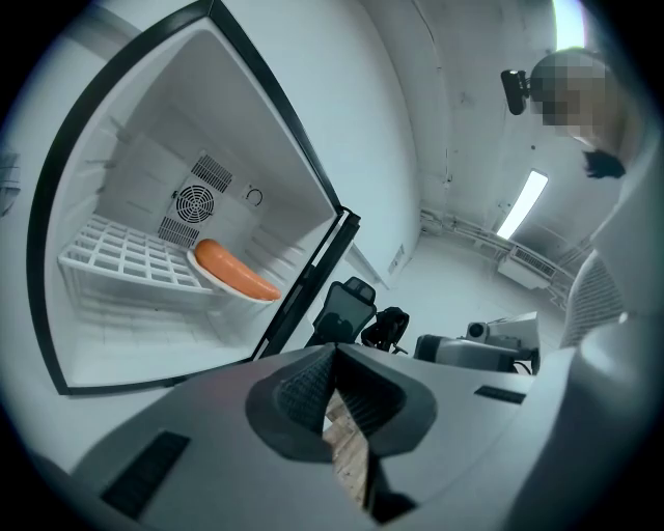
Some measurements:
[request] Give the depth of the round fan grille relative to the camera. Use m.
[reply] about 0.25 m
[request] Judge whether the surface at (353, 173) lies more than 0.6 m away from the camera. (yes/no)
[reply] yes
